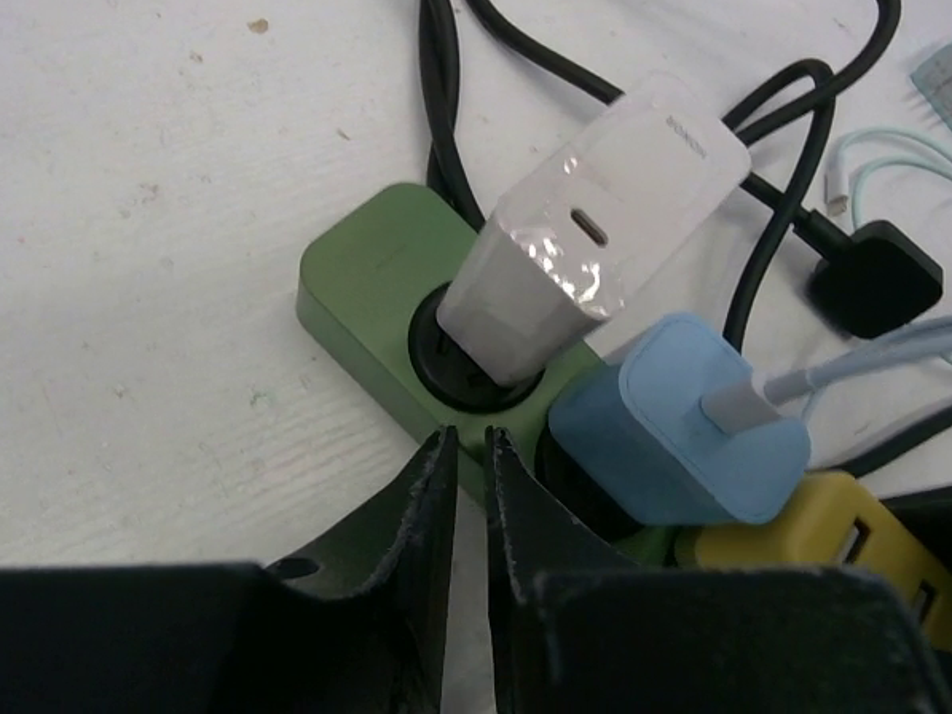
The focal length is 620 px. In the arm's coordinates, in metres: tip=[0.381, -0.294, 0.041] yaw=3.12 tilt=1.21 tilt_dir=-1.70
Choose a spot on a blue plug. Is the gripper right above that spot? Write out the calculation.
Blue plug: pixel (681, 426)
Spot straight below the gripper: (469, 442)
Offset right in the image ~ 0.031 m
Offset up in the image ~ -0.002 m
Image right, in the arm's axes = (cos(yaw), sin(yaw)) = (cos(3.12), sin(3.12)) = (-1.000, 0.022)
Image up, in the arm's axes = (-sin(yaw), cos(yaw)) = (-0.022, -1.000)
Move = offset right * image right + offset up * image up = 0.031 * (-1.000, 0.022) + (-0.002) * (-0.022, -1.000) = (-0.031, 0.003) m
New position = tip + move = (0.381, -0.294) + (-0.031, 0.003) = (0.350, -0.291) m
Distance to move = sqrt((-0.031)**2 + 0.003**2) = 0.031 m
Lined up (within 0.02 m)? 0.031 >= 0.02, so no
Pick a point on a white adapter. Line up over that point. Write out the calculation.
White adapter: pixel (586, 236)
Spot straight below the gripper: (469, 442)
Offset right in the image ~ 0.006 m
Offset up in the image ~ 0.027 m
Image right, in the arm's axes = (cos(yaw), sin(yaw)) = (cos(3.12), sin(3.12)) = (-1.000, 0.022)
Image up, in the arm's axes = (-sin(yaw), cos(yaw)) = (-0.022, -1.000)
Move = offset right * image right + offset up * image up = 0.006 * (-1.000, 0.022) + 0.027 * (-0.022, -1.000) = (-0.007, -0.027) m
New position = tip + move = (0.381, -0.294) + (-0.007, -0.027) = (0.374, -0.321) m
Distance to move = sqrt((-0.007)**2 + (-0.027)**2) = 0.028 m
Already lined up (within 0.02 m)? 0.028 >= 0.02, so no
